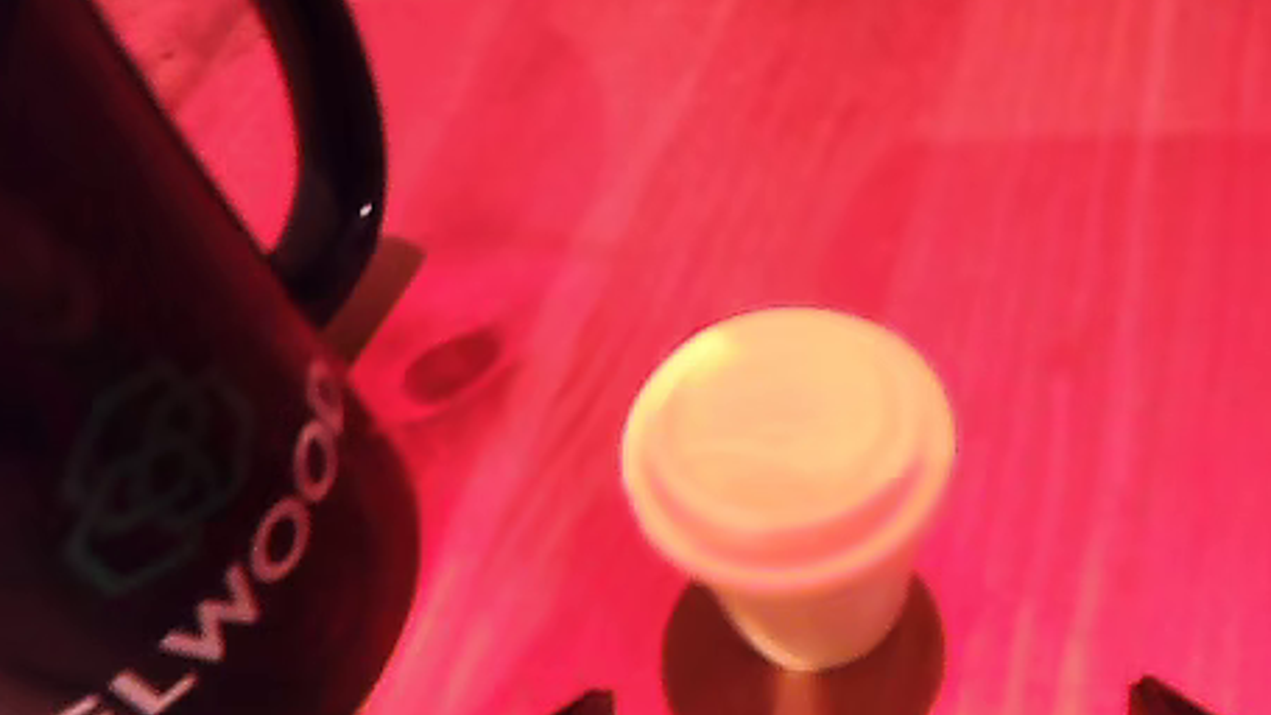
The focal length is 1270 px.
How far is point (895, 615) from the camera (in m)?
0.164
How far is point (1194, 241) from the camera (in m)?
0.200
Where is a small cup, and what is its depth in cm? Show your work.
Pixel: (791, 439)
Edge pixels: (697, 577), (919, 355)
Size in pixels = √((919 - 697)² + (577 - 355)²) = 314 px
Actual size ≈ 3.4 cm
Depth = focal length · actual size / size in pixels = 1270 · 3.4 / 314 = 13.8 cm
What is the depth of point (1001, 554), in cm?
17.3
